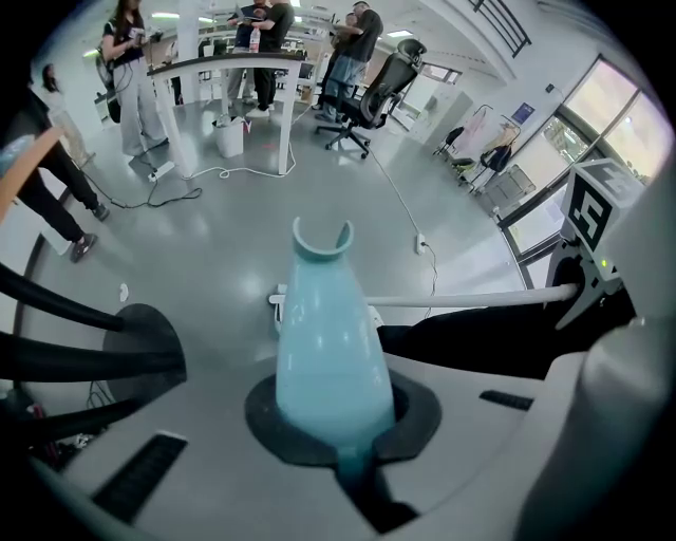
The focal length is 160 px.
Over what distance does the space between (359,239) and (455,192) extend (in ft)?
7.651

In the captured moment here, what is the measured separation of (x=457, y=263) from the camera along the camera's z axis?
1.256m

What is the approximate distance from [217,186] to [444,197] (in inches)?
96.60

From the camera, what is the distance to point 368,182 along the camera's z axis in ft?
4.323

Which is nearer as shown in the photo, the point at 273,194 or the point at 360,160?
the point at 273,194

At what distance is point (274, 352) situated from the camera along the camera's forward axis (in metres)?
0.597

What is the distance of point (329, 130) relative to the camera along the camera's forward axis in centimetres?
143.3

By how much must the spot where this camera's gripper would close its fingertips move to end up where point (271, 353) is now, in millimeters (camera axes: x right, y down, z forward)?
(-285, 297, 483)

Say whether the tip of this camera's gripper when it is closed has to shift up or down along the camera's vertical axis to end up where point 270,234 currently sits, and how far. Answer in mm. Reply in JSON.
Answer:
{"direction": "up", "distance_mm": 247}

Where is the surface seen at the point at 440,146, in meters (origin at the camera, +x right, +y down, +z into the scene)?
(2.407, -2.903, 2.809)

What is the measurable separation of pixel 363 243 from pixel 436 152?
3795mm

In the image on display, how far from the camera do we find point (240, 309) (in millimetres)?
624

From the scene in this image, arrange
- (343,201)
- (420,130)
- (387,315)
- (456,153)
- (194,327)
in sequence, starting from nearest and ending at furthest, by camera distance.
1. (194,327)
2. (387,315)
3. (343,201)
4. (456,153)
5. (420,130)

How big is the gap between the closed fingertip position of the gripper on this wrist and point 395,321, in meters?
0.817

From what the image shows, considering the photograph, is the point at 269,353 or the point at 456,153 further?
the point at 456,153

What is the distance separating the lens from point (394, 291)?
91.0 centimetres

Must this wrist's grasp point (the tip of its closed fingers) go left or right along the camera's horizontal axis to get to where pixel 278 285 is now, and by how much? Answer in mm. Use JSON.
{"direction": "left", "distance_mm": 291}

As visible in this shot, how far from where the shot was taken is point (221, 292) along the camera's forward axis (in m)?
0.623

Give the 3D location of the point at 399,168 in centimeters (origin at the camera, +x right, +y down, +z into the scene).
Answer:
(75.0, -123.9, 169.3)

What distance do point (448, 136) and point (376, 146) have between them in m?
2.364

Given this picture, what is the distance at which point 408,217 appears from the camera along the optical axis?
50.23 inches

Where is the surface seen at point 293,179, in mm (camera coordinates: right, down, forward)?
(-331, -661, 1050)

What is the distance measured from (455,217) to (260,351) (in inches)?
90.25

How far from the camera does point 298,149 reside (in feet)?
4.104

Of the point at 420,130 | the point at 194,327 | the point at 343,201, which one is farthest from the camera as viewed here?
the point at 420,130

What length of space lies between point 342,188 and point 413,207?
0.714m

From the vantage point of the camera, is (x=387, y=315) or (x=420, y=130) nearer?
(x=387, y=315)
